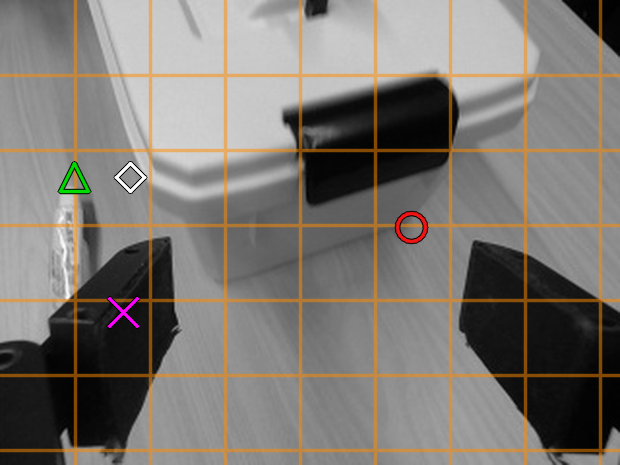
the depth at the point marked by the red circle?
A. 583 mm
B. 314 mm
B
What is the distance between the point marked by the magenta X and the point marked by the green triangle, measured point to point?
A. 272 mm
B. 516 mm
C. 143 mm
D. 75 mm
A
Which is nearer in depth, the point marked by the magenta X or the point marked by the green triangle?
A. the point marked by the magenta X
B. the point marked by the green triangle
A
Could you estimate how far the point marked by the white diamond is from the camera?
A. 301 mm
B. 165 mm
A
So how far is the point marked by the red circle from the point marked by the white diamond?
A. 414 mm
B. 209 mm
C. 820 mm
B
